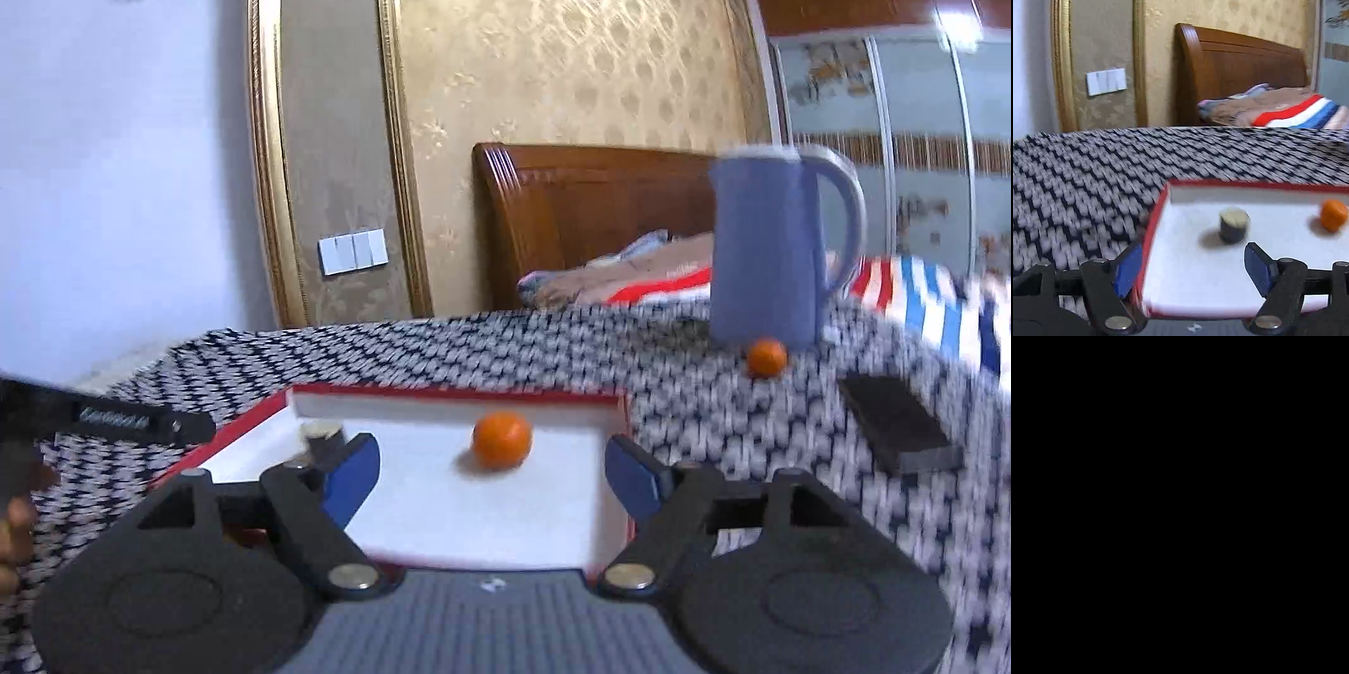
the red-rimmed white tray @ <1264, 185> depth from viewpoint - 33.7 centimetres
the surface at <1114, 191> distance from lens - 38.7 centimetres
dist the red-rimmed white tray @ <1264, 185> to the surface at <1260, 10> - 188.8 centimetres
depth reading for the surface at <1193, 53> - 118.2 centimetres
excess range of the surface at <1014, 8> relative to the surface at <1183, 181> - 30.5 centimetres
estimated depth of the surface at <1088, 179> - 42.5 centimetres
